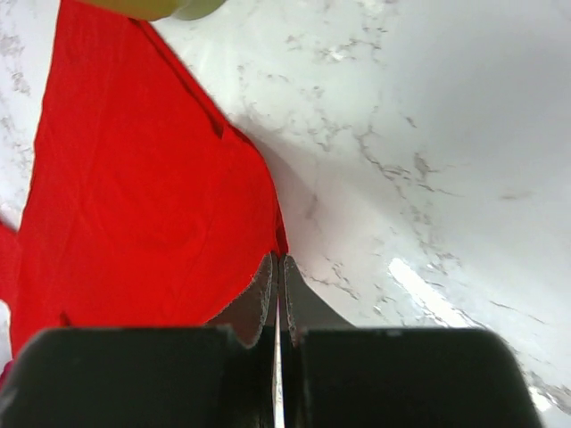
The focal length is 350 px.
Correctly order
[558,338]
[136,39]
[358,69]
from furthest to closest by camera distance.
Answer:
[136,39] → [358,69] → [558,338]

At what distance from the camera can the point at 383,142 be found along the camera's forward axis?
0.176 metres

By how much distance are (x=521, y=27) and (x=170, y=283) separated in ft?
0.922

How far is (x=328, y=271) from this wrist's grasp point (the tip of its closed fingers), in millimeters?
66

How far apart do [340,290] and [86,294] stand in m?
0.323

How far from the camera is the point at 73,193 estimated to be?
14.53 inches

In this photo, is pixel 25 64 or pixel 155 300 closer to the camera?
pixel 155 300

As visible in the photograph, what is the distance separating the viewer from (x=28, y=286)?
1.623ft

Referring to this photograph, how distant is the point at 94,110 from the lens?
1.038ft

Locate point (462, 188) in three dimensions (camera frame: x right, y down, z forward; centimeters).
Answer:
(8.2, -1.2, 15.9)

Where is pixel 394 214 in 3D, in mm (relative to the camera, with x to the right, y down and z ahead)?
(57, 0, 179)

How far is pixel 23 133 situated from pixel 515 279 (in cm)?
52.7

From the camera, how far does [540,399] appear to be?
15.5 centimetres

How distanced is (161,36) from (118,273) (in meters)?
0.223

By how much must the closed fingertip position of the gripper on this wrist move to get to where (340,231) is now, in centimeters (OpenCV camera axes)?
(3.4, -1.1, 4.9)

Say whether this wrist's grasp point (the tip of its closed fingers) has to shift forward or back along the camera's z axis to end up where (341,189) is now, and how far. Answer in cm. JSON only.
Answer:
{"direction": "forward", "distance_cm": 4.5}

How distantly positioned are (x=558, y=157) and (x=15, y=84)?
53.6cm

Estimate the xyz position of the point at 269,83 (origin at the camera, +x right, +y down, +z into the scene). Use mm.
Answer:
(-8, -79, 209)

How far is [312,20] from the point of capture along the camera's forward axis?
0.186m

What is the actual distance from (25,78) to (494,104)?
0.480 m

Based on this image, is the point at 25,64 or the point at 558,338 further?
the point at 25,64

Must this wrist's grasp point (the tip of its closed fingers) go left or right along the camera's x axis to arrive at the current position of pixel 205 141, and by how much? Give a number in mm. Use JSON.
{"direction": "left", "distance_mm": 53}

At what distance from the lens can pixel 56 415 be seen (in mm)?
29

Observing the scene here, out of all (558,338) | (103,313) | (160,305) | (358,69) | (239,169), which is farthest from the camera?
(103,313)

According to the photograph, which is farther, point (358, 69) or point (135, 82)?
point (135, 82)

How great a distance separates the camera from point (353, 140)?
0.185m

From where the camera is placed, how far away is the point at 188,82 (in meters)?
0.245
